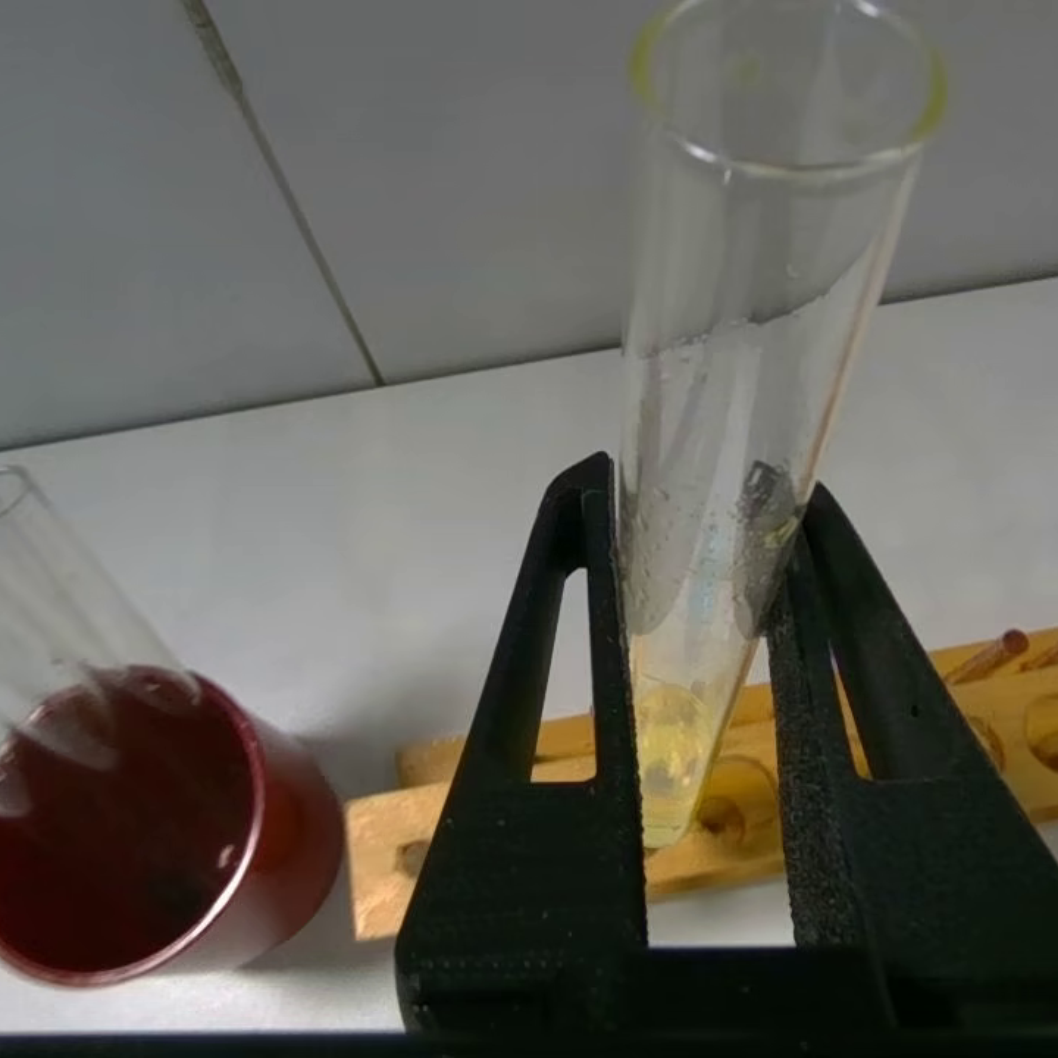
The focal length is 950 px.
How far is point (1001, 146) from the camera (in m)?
0.328
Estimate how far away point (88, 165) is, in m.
0.283
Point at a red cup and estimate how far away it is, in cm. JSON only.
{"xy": [157, 872], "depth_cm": 29.6}
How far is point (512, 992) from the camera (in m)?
0.068
